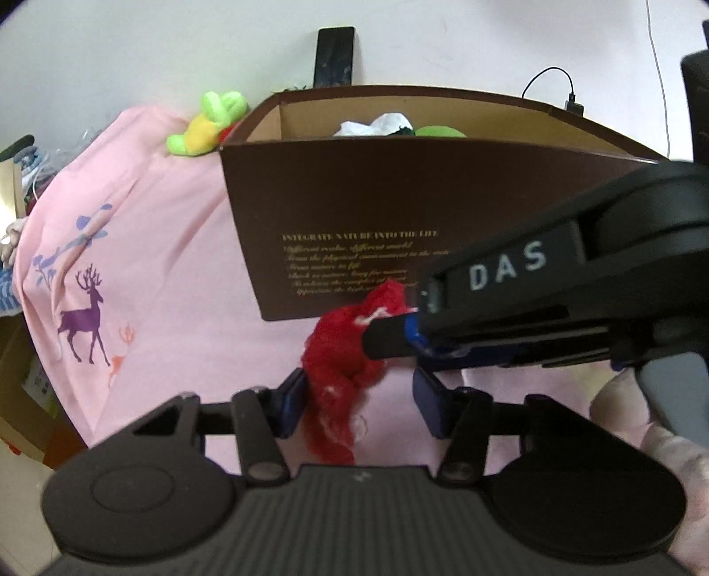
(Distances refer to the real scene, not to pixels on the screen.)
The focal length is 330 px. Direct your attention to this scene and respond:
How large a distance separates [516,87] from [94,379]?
0.856 meters

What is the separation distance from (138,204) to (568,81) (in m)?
0.848

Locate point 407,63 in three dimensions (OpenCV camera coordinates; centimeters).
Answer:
(8.0, -45.3, 52.9)

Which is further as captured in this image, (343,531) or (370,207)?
(370,207)

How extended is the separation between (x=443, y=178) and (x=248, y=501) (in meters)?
0.132

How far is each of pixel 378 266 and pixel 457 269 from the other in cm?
9.4

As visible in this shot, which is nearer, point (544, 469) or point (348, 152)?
point (544, 469)

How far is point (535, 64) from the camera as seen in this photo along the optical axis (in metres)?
0.505

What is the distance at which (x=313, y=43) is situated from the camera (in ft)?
1.622

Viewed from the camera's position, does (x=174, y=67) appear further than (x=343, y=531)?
Yes

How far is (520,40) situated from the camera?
1.547ft

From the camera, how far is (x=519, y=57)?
0.499 meters

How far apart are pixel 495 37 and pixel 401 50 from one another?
7.89 inches

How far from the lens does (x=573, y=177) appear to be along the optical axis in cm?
13.5

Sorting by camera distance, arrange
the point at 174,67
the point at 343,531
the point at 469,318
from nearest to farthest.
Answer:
the point at 343,531 < the point at 469,318 < the point at 174,67

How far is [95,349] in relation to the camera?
0.867 ft

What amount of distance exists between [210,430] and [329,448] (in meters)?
0.054

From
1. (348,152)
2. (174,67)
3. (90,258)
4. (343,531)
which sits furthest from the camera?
(174,67)

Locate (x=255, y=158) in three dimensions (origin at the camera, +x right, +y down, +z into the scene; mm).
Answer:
(-45, -56, 122)

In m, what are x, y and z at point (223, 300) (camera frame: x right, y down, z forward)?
(-0.095, 0.004, 0.204)

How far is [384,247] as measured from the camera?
6.21 inches

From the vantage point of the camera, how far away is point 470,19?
1.492 feet

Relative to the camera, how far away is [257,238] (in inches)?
5.87
